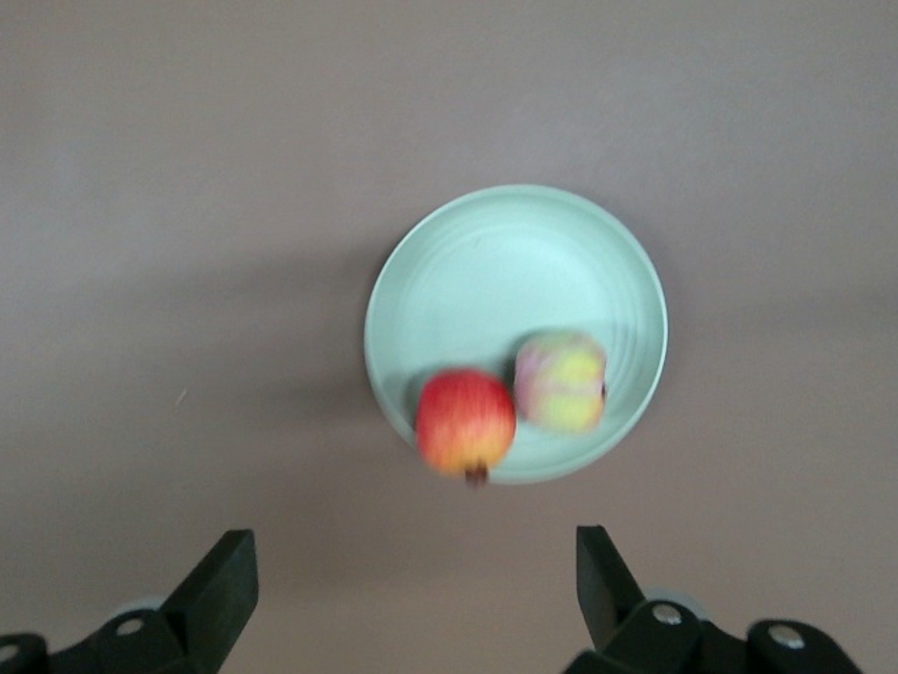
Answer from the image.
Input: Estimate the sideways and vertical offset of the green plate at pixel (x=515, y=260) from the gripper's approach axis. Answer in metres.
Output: right: 0.061 / up: 0.090
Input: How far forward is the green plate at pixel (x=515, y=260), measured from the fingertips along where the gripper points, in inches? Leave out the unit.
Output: 10.3
